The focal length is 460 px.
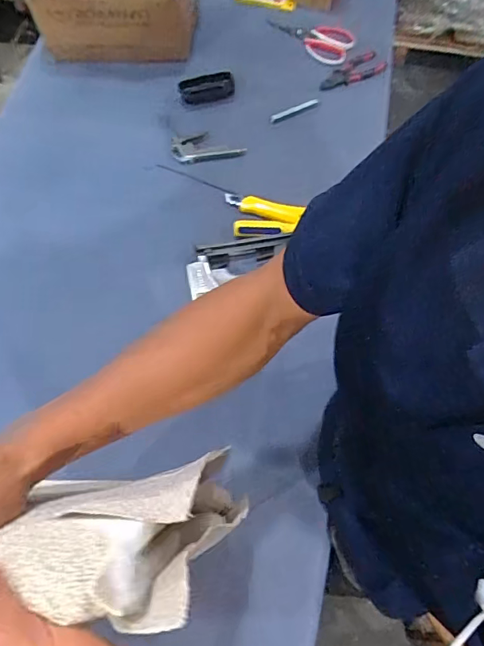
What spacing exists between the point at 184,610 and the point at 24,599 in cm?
7.9

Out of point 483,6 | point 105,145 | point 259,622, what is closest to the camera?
point 259,622

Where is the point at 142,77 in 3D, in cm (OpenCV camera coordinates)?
(-19.9, -49.1, 91.1)

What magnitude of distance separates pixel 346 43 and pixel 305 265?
2.686 feet

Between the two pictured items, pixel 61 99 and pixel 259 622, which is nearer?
pixel 259 622

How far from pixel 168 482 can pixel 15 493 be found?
12.3 centimetres

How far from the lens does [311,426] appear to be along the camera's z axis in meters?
0.689

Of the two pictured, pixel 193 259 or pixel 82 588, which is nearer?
pixel 82 588

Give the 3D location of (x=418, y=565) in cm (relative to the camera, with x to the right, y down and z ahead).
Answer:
(14.6, 20.1, 37.7)

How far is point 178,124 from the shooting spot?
2.877ft

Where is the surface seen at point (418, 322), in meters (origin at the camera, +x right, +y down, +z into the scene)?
(0.142, 0.000, 0.367)

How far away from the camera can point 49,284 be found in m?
0.747

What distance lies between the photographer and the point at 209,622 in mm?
585

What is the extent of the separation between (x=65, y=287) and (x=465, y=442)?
2.063 feet

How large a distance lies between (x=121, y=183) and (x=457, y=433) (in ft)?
2.307

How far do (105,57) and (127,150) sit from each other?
9.82 inches

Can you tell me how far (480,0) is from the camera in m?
1.559

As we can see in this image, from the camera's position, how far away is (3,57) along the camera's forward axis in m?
2.059

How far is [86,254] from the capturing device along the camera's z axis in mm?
774

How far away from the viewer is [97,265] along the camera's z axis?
0.771 m

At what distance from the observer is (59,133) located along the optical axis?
821mm

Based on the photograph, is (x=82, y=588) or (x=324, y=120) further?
(x=324, y=120)

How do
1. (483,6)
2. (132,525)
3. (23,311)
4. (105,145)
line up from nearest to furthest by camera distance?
(132,525), (23,311), (105,145), (483,6)
